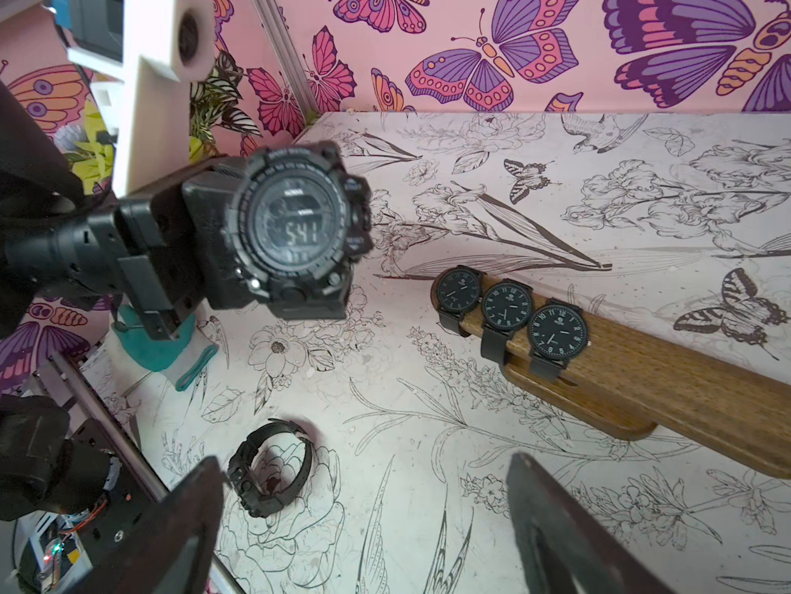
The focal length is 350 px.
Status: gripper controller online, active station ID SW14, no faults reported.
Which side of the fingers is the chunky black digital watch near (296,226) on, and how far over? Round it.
2 cm left
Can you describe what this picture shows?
A robot arm holds up a chunky digital watch over a white surface with floral line drawings, where another dark watch lies and three analog watches sit on a brown holder, with a pink butterfly-patterned backdrop behind.
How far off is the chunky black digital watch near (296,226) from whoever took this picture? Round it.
~11 cm
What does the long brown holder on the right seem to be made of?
Wood
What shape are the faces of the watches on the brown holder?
The watch faces on the brown holder are round.
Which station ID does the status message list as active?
The active station ID is SW14.
